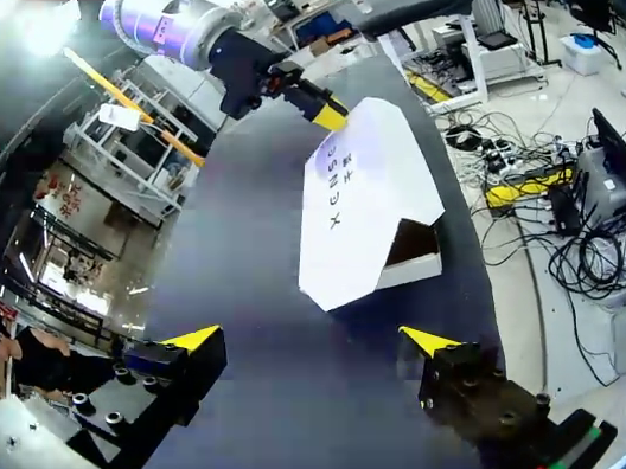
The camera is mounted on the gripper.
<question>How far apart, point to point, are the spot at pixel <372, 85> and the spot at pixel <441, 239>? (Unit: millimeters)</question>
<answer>392</answer>
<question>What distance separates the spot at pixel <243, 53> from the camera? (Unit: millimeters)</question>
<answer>221</answer>
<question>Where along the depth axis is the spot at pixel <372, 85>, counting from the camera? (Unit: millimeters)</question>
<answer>456</answer>
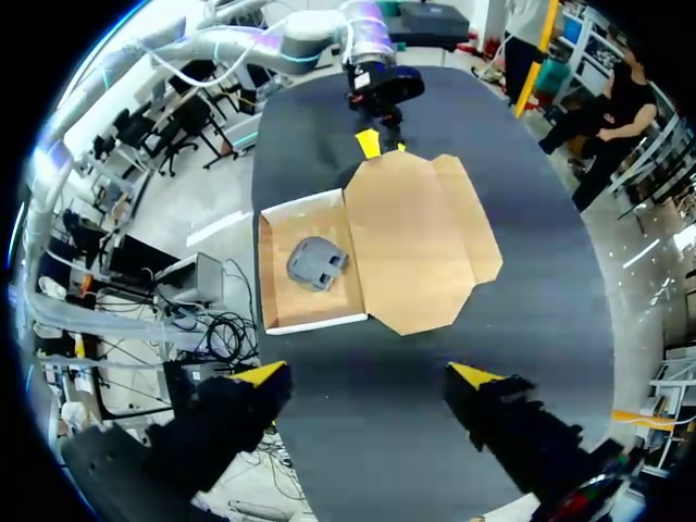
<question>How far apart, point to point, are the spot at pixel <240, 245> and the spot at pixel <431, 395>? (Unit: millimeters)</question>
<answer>1341</answer>
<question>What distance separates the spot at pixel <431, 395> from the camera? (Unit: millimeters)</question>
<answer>290</answer>
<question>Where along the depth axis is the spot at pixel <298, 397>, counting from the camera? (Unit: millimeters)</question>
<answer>306</answer>
